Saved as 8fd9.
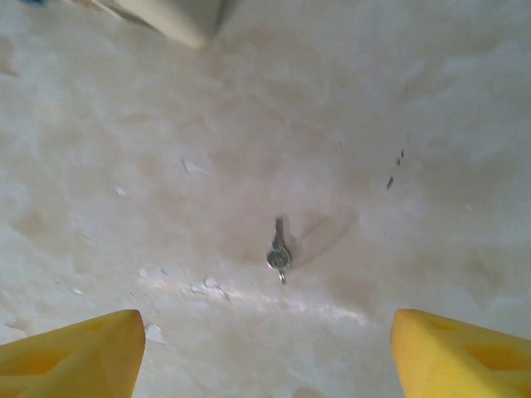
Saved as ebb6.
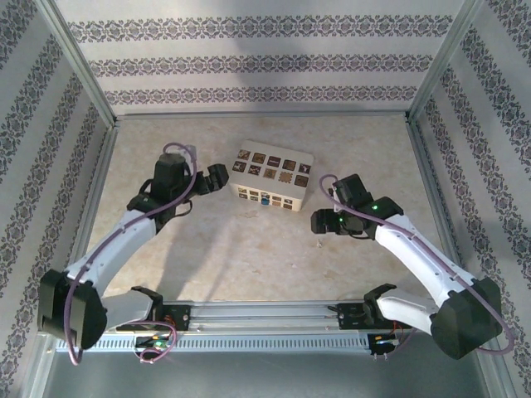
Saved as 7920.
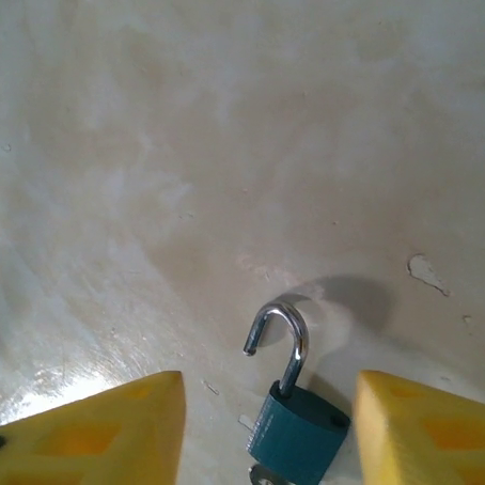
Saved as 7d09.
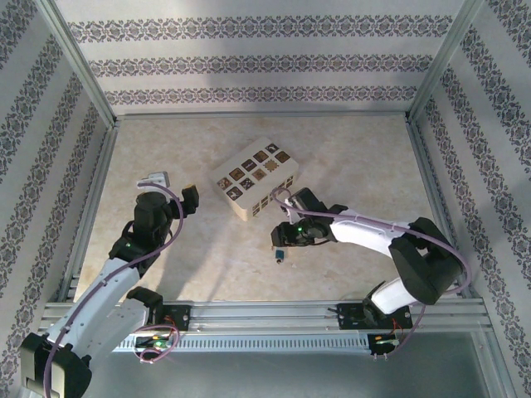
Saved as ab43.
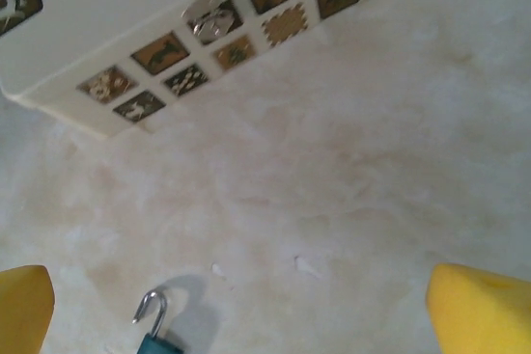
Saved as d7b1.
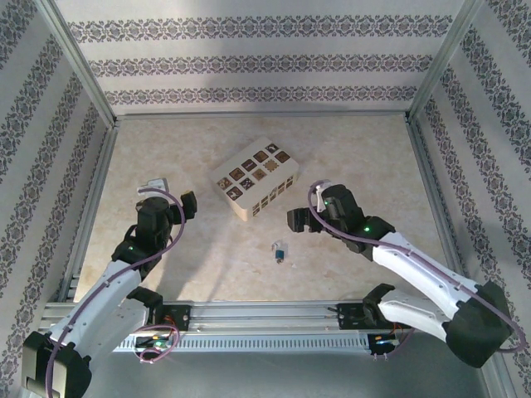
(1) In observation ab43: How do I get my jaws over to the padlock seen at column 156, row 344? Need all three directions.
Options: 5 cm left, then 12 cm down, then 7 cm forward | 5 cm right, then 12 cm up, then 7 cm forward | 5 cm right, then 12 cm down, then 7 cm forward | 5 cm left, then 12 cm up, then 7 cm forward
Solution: 5 cm left, then 12 cm down, then 7 cm forward
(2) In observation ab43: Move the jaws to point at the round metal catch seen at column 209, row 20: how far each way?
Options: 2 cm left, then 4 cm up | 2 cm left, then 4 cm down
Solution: 2 cm left, then 4 cm up
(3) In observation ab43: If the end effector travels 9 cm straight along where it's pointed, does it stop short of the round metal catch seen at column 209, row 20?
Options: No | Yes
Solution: Yes
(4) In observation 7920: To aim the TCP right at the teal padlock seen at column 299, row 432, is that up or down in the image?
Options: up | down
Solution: down
